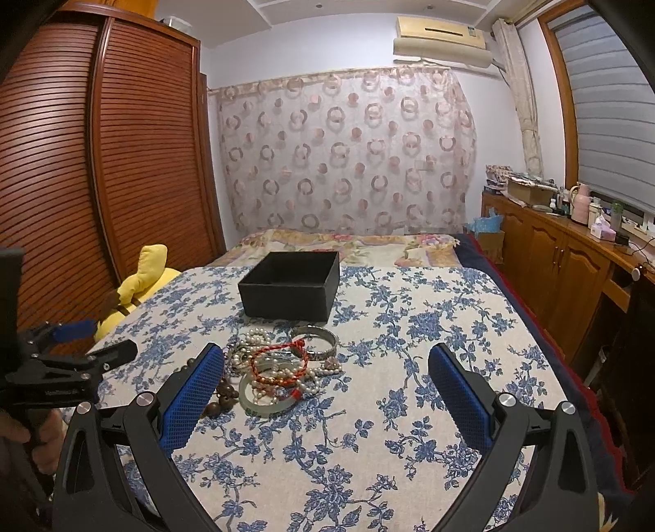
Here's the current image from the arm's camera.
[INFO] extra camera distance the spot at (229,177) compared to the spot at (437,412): 6.5 ft
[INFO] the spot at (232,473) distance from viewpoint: 0.5 ft
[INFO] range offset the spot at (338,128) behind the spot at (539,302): 2.5 ft
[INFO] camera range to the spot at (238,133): 6.5 ft
